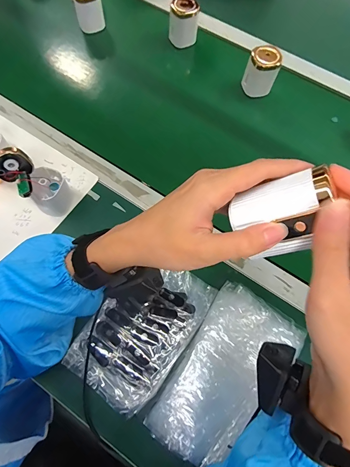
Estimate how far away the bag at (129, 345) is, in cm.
42.4
